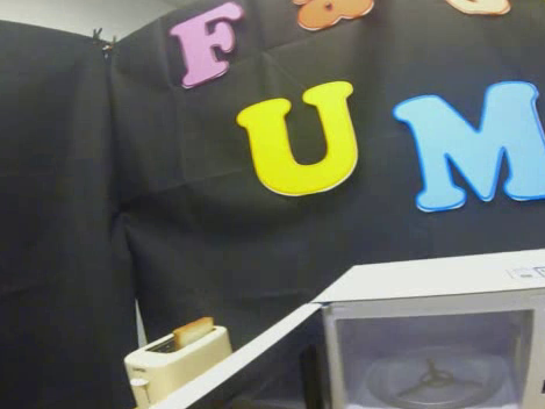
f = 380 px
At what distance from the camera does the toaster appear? around 56.7 cm
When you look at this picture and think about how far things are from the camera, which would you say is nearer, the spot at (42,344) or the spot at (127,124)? the spot at (42,344)
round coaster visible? no
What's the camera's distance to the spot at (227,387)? around 27.9 cm
